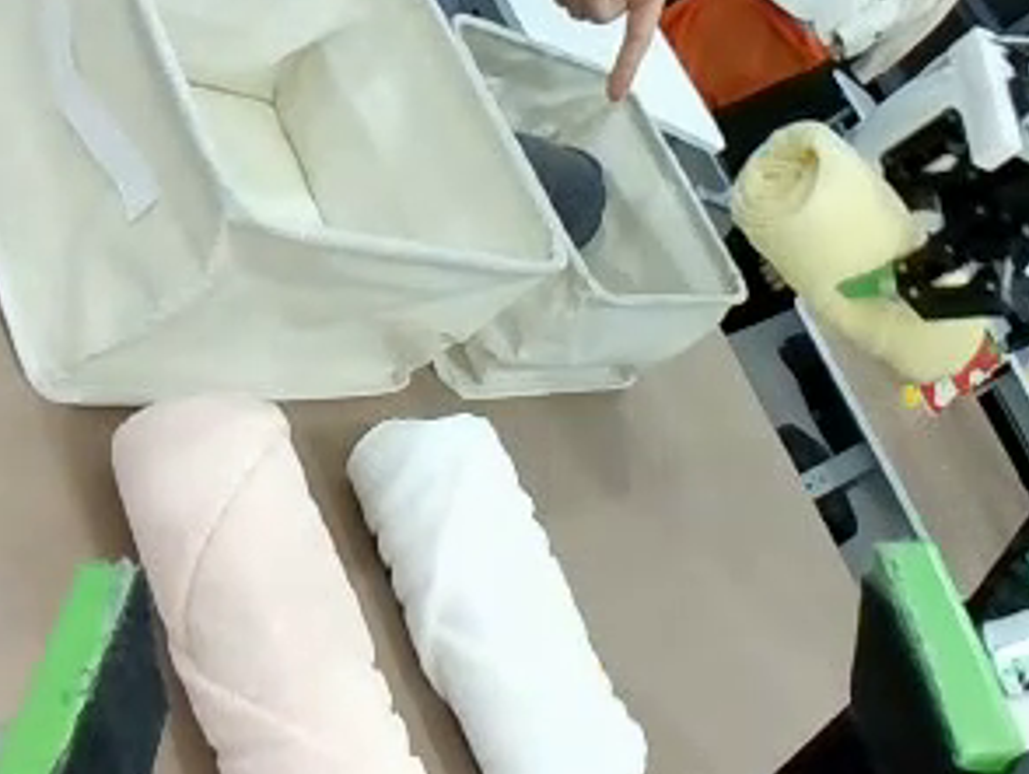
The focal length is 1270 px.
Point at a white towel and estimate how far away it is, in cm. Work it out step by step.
Position in the image: (498, 632)
Opposite edges: (417, 654), (565, 583)
Apparent size = √((565 - 417)² + (654 - 583)²) = 164 px
Physical size ≈ 8.1 cm
Depth = focal length × physical size / apparent size = 1270 × 8.1 / 164 = 62.7 cm
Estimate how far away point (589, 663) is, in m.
0.594
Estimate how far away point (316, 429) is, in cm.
64.5
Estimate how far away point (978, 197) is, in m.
0.656
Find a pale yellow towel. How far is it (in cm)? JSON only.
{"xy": [824, 215], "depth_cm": 67.9}
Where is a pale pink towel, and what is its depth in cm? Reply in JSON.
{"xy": [257, 600], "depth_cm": 45.9}
